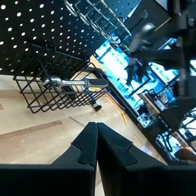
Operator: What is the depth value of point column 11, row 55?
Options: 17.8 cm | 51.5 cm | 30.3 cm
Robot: 30.3 cm
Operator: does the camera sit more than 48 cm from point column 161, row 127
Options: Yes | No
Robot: Yes
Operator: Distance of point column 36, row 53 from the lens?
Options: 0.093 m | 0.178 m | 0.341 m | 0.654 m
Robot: 0.341 m
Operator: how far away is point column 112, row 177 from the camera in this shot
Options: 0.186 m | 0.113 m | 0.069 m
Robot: 0.069 m
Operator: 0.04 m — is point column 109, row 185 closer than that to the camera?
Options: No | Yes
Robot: No
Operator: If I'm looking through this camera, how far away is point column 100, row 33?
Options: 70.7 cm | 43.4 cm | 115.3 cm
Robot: 43.4 cm
